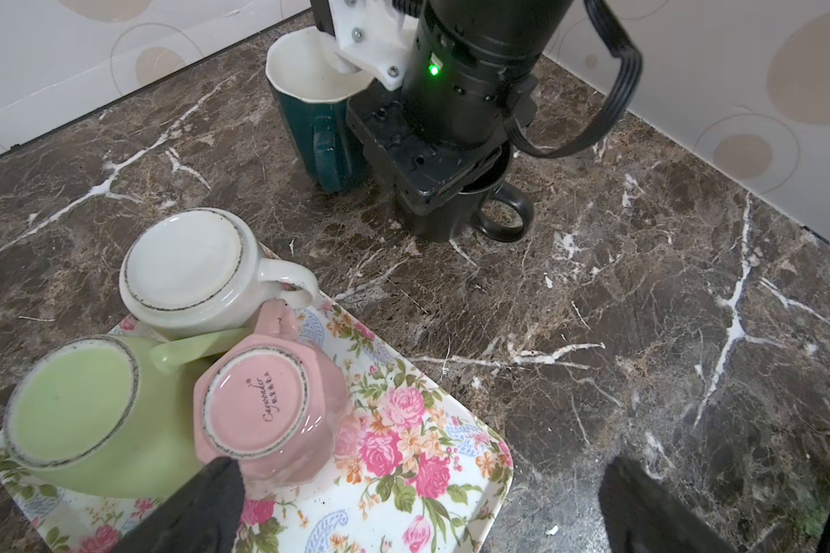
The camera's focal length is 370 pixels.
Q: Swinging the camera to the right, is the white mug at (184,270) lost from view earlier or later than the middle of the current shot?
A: Earlier.
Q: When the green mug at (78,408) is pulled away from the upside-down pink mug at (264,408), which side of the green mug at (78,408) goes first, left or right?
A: Left.
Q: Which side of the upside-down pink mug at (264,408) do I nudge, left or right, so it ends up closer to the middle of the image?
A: Left.
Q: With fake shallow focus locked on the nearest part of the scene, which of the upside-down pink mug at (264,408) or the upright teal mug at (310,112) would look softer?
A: The upright teal mug.
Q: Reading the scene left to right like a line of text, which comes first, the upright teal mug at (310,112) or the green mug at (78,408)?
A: The green mug.
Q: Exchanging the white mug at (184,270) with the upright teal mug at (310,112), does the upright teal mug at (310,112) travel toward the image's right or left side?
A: Left.
